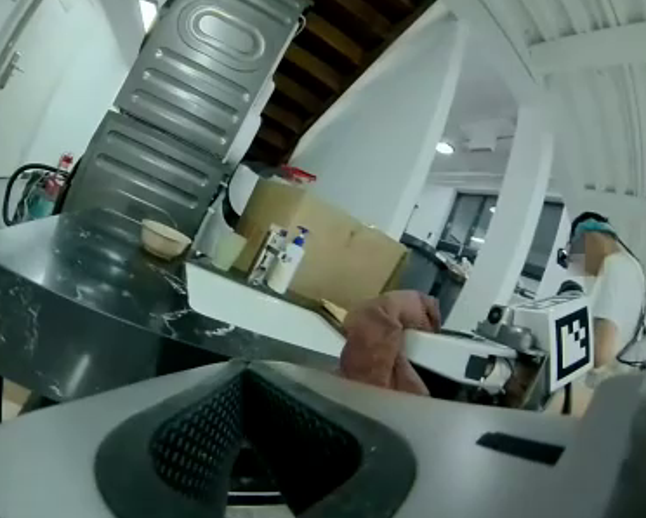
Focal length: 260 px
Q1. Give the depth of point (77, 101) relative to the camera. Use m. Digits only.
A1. 1.84

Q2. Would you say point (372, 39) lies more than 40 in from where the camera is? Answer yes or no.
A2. yes

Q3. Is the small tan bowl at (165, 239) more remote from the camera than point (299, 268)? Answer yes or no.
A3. no

